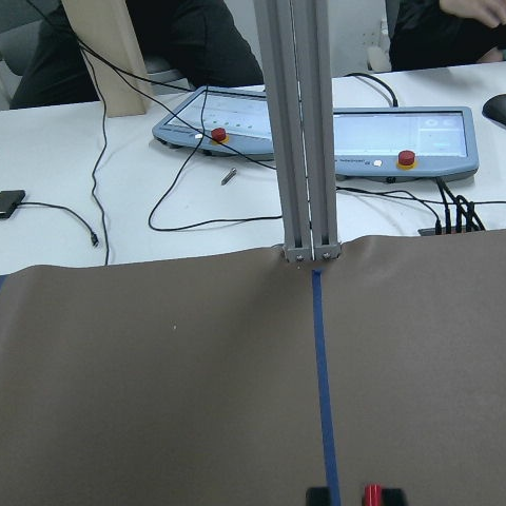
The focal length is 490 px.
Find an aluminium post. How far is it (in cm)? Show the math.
Position in the image: (304, 138)
Opposite edges: (271, 131), (332, 127)
Size in the image = sqrt((332 - 271)^2 + (131 - 127)^2) = 61 px
Real size: about 6.0 cm
Distance from the camera = focal length * real size / size in the image = 490 * 6.0 / 61 = 48.2 cm
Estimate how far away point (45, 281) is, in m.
0.606
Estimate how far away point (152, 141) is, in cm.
104.2
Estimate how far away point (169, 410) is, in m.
0.471
